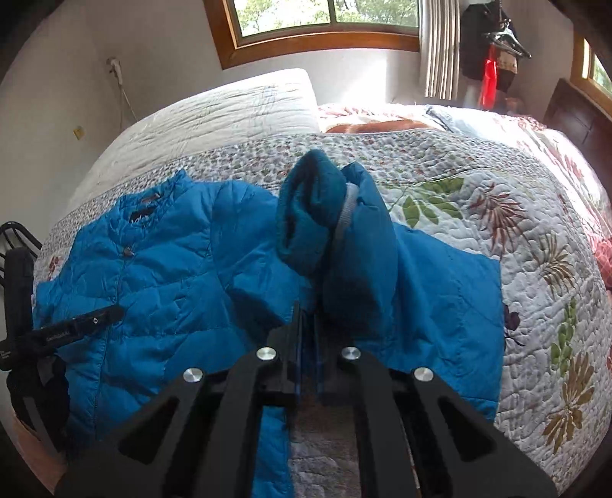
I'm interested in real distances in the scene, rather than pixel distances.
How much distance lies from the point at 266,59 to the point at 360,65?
66.7 centimetres

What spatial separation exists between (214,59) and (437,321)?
1.853 metres

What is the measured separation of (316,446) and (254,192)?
0.257 m

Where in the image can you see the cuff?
(306, 214)

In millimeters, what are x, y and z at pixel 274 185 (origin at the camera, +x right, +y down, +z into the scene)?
(-42, -88, 306)

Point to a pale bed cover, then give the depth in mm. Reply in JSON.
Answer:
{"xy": [214, 111], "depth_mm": 575}

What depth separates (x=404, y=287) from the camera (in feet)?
0.540

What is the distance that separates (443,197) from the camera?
0.276 metres

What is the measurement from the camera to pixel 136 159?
0.511 m

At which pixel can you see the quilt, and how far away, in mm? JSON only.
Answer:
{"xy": [496, 199], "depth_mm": 235}

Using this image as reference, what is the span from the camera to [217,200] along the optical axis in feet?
0.875

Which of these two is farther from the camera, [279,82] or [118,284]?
[279,82]

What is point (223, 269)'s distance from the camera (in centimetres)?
21.3

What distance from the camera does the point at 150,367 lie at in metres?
0.163

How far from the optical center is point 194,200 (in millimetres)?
282

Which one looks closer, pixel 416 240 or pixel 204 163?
pixel 416 240

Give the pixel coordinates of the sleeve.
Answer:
(355, 260)

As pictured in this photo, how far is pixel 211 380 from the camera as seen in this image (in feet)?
0.228

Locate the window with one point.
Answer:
(324, 23)

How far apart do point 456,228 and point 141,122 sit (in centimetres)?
130.1

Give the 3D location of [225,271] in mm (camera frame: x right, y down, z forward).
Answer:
(-76, 18, 211)

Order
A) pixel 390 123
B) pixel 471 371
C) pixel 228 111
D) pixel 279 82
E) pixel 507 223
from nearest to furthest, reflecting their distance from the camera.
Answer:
pixel 471 371
pixel 507 223
pixel 390 123
pixel 228 111
pixel 279 82
